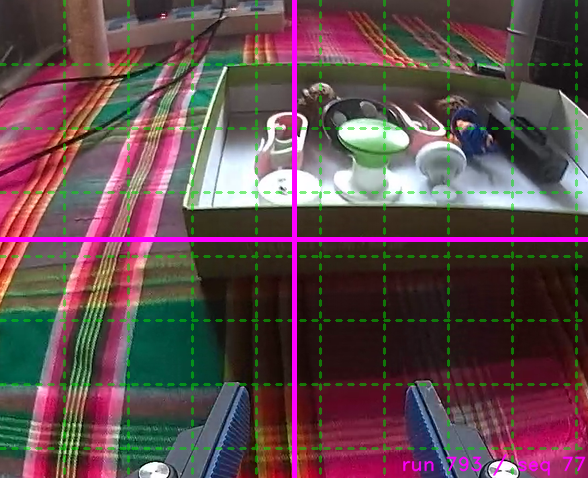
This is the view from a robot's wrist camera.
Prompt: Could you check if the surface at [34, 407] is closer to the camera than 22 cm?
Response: Yes.

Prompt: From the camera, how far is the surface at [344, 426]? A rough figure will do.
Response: 12 cm.

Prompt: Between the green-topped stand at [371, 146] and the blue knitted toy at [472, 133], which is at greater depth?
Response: The blue knitted toy.

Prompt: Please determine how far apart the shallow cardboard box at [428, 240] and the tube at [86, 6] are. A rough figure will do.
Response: 35 cm.

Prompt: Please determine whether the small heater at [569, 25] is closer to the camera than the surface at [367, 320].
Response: No.

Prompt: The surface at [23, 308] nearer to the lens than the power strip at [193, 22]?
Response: Yes.

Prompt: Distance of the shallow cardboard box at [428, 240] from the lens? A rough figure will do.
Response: 15 cm.

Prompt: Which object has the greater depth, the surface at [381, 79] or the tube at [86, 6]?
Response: The tube at [86, 6].

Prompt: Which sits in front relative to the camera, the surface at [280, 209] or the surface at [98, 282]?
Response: The surface at [280, 209].

